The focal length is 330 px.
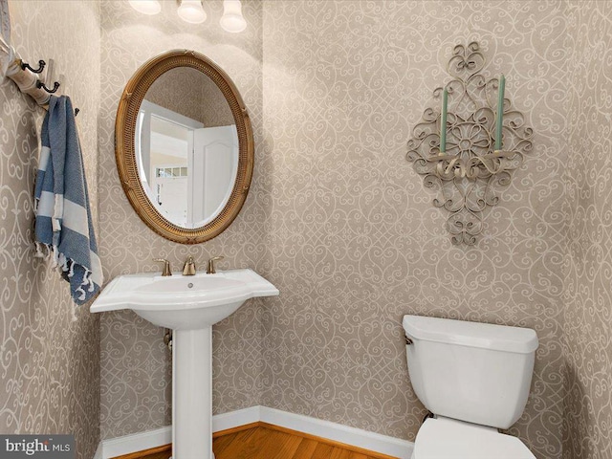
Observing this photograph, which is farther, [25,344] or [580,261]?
[580,261]

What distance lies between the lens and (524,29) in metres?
1.39

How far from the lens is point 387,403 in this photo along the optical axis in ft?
5.41

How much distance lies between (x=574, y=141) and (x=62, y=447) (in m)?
1.95

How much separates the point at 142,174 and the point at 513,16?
183 centimetres

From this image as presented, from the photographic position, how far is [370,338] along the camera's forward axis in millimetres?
1686

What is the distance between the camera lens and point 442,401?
4.31 feet

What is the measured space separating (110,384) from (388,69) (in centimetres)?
206

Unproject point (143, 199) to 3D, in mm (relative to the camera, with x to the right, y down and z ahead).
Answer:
(-810, -150, 1660)

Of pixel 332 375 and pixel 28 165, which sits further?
pixel 332 375

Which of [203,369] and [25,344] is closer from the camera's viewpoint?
[25,344]

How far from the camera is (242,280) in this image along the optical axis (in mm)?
1615

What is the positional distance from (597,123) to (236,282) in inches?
60.0

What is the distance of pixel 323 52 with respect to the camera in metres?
1.78

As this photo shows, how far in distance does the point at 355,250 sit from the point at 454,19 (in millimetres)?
1156

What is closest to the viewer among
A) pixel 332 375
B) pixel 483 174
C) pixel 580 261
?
pixel 580 261

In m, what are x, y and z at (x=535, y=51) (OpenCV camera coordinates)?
(0.95, -0.74, 1.38)

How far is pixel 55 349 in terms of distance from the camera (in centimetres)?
109

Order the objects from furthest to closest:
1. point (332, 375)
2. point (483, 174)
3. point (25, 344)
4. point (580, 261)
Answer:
point (332, 375) → point (483, 174) → point (580, 261) → point (25, 344)

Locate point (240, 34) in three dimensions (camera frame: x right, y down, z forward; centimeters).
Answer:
(-37, -110, 187)

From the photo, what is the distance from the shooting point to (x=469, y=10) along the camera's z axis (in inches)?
58.1

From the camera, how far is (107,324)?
1621 mm

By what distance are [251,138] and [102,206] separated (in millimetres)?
833
